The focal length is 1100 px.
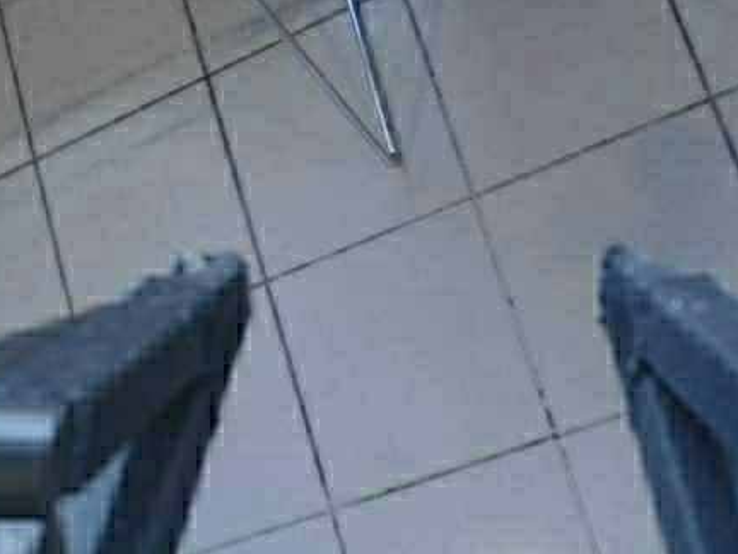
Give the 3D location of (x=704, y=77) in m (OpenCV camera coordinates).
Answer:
(0.365, -0.217, 1.171)

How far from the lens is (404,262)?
4.247 ft

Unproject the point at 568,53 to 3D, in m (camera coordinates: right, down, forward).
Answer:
(0.225, -0.253, 1.230)

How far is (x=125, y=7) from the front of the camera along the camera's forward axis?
1455 millimetres

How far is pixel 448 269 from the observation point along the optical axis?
4.176 feet

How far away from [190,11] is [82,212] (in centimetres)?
29.6

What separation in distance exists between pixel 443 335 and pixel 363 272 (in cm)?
12.4

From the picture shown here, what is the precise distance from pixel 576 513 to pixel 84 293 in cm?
68.5

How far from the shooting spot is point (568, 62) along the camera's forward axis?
123.0 centimetres

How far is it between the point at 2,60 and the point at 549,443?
2.940ft

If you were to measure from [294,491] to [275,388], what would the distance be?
0.403ft

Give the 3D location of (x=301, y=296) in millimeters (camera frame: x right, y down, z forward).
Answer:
(-80, 23, 1342)

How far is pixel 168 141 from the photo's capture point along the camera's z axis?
1.421m

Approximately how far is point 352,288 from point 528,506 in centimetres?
32.3

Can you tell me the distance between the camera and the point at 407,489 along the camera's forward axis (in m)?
1.284

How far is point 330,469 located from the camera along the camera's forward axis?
4.331ft

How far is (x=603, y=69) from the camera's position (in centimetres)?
121.4

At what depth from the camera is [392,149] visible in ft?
4.274
